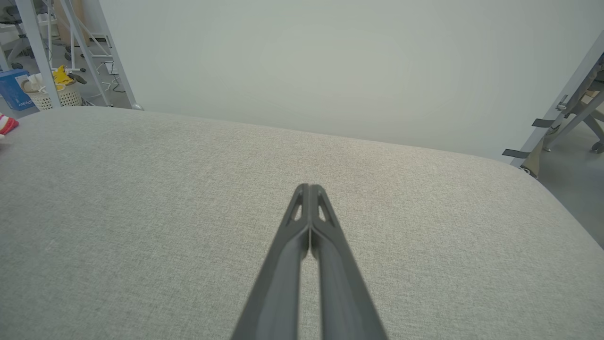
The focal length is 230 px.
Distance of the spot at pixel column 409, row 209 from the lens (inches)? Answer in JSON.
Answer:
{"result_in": 11.7}
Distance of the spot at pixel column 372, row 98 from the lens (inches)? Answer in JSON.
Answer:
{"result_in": 23.5}
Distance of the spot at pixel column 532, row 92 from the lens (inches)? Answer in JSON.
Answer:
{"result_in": 19.9}
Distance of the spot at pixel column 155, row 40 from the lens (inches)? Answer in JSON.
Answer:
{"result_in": 24.9}
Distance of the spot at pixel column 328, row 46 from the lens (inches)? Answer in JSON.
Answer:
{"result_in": 21.5}
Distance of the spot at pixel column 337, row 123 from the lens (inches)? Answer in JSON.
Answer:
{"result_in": 25.9}
